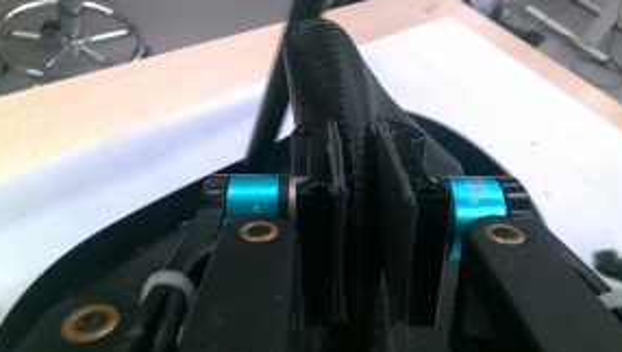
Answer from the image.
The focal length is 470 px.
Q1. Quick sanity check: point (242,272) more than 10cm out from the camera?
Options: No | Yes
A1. No

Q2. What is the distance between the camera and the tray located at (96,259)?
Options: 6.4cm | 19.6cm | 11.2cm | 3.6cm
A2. 19.6cm

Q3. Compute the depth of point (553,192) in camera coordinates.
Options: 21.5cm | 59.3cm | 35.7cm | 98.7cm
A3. 35.7cm

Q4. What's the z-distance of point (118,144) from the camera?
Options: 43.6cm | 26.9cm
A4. 26.9cm

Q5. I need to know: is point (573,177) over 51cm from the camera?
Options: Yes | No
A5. No

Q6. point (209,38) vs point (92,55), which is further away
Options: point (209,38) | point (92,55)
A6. point (209,38)

